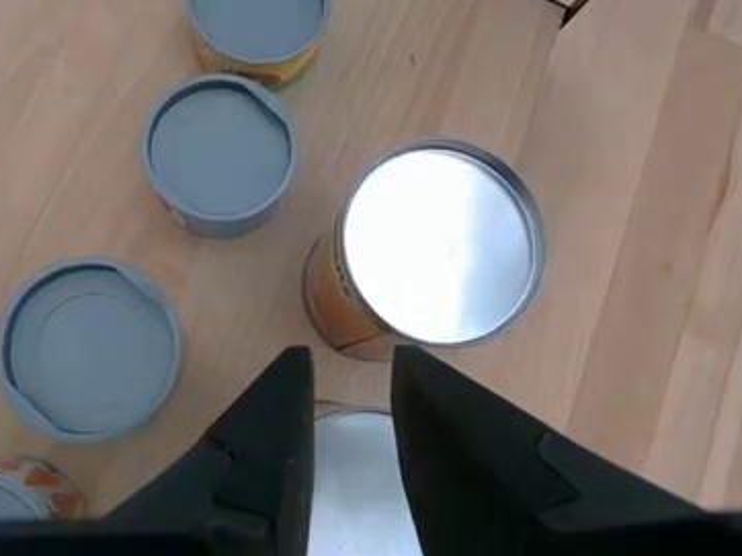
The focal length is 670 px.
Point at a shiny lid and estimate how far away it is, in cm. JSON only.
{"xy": [439, 245], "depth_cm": 21.2}
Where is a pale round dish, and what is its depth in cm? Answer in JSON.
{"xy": [357, 515], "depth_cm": 19.4}
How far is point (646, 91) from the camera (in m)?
0.392
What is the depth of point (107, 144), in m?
0.304
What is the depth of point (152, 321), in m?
0.239
